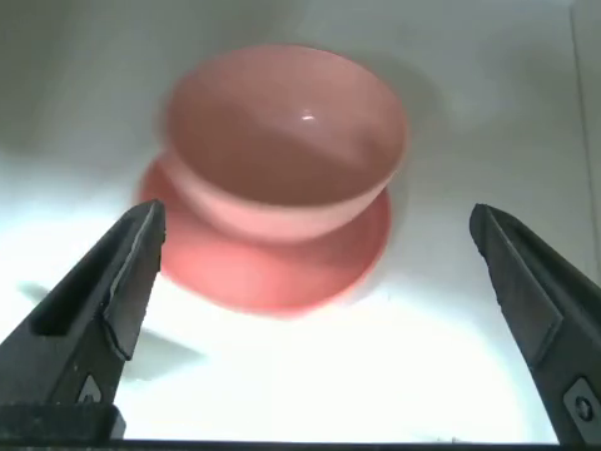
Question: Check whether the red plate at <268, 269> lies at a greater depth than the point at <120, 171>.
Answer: no

